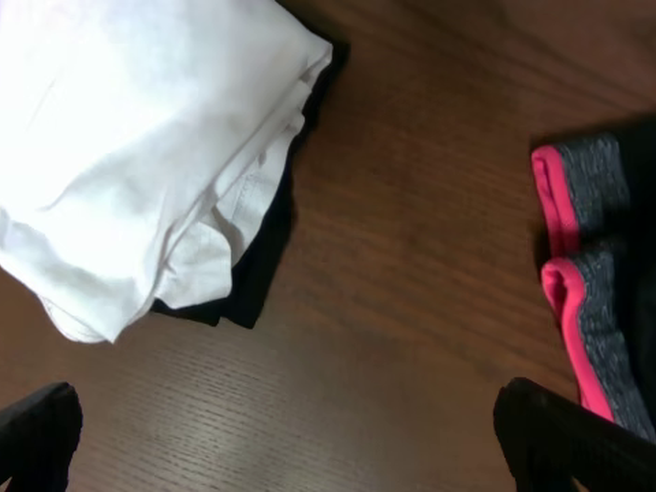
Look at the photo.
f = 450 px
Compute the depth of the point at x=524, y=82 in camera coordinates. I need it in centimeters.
I'd say 30.9 cm.
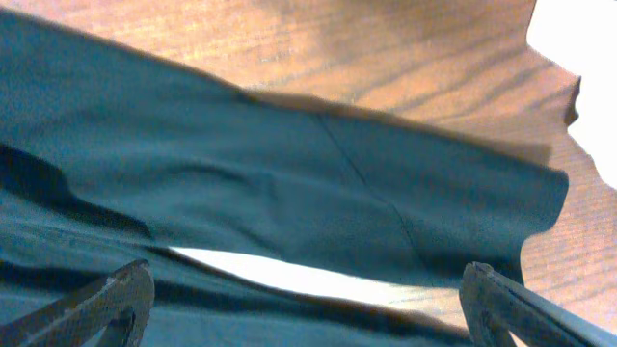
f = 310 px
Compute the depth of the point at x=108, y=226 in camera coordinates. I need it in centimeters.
I'd say 27.2 cm.
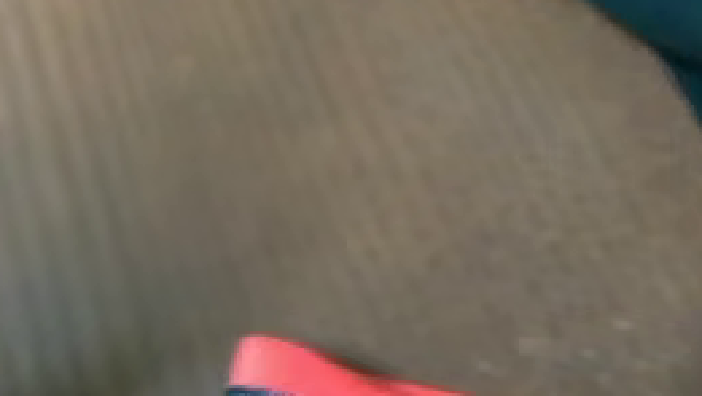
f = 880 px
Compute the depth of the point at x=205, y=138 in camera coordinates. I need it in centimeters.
I'd say 16.8 cm.
